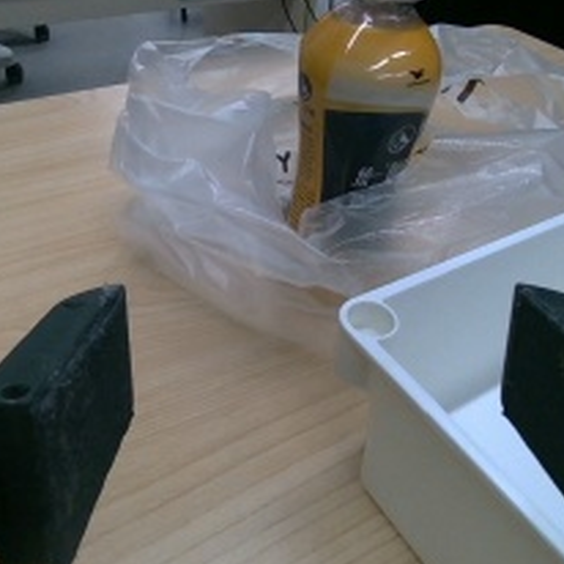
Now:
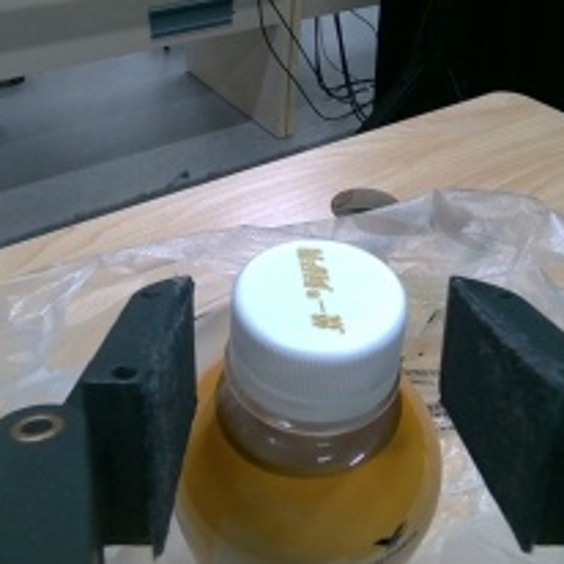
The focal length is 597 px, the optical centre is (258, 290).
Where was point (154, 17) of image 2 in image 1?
out of view
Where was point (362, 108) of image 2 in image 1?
hidden
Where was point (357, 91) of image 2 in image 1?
hidden
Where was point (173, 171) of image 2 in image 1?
hidden
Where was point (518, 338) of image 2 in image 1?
on the gripper
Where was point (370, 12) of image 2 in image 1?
out of view
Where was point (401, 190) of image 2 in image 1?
hidden
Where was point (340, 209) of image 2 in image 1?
hidden
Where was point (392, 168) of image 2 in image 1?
hidden
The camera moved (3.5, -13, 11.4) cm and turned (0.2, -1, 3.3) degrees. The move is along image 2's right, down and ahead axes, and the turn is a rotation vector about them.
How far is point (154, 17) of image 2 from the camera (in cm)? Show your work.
In image 1: out of view, so can't triangulate
Estimated depth ≈ 133.0 cm
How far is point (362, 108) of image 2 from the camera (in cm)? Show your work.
In image 1: hidden, so can't triangulate
Estimated depth ≈ 179.0 cm
